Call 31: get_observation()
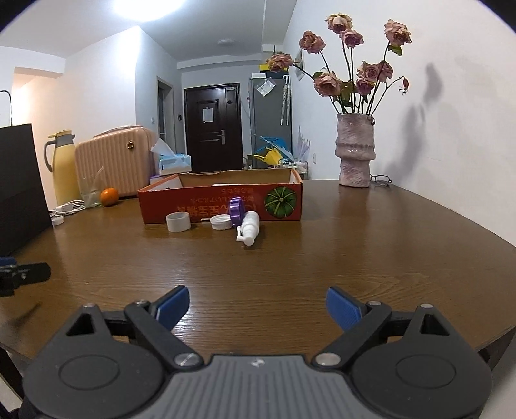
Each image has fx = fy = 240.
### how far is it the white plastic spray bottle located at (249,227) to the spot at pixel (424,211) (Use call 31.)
43.5 centimeters

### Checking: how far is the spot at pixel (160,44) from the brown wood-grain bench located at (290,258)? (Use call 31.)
423.4 centimeters

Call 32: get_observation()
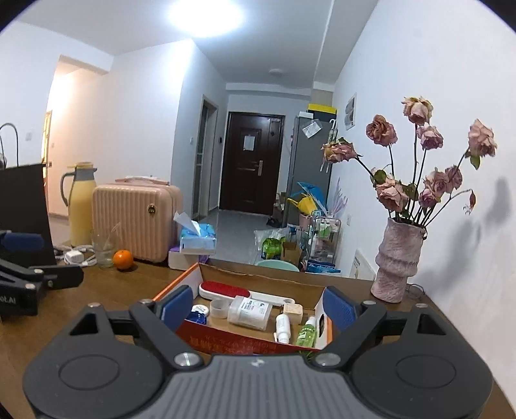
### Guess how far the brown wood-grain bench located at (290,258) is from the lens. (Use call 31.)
31.3 centimeters

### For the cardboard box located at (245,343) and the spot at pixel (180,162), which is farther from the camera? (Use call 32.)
the spot at pixel (180,162)

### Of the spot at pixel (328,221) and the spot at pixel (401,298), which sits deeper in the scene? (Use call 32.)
the spot at pixel (328,221)

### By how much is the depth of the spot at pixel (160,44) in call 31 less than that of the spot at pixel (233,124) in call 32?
184.1 centimeters

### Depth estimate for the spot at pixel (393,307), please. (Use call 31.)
20.3 centimeters

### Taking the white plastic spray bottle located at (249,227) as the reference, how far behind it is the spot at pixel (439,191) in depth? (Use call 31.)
19.0 centimeters

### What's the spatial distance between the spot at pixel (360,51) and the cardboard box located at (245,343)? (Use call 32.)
246.0 centimeters

